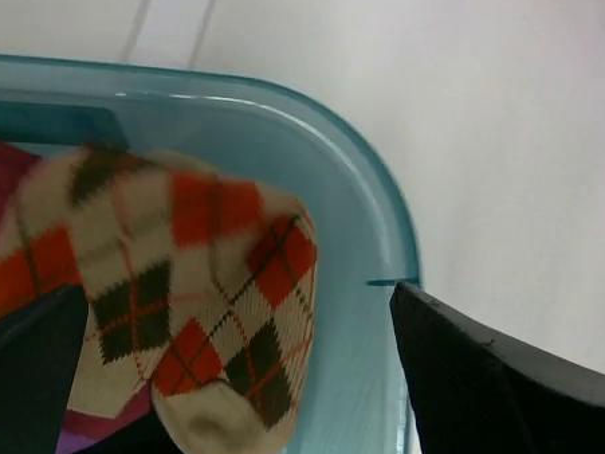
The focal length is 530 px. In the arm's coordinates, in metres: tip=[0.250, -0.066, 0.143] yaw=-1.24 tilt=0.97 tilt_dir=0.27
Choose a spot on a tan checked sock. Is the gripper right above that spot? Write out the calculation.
Tan checked sock: pixel (239, 242)
Where the gripper would land: (215, 290)
Error right in the picture: about 0.008 m
Error up in the picture: about 0.020 m
Picture right, in the arm's axes = (cos(yaw), sin(yaw)) = (cos(-1.24), sin(-1.24)) = (0.325, -0.946)
Picture up, in the arm's axes = (-sin(yaw), cos(yaw)) = (0.946, 0.325)
Move = error right * picture right + error up * picture up = 0.008 * (0.325, -0.946) + 0.020 * (0.946, 0.325) = (0.022, -0.001) m
New position = tip + move = (0.250, -0.066) + (0.022, -0.001) = (0.272, -0.067) m
Distance to move = sqrt(0.022^2 + (-0.001)^2) = 0.022 m
Lined up (within 0.02 m)? 0.022 >= 0.02, so no
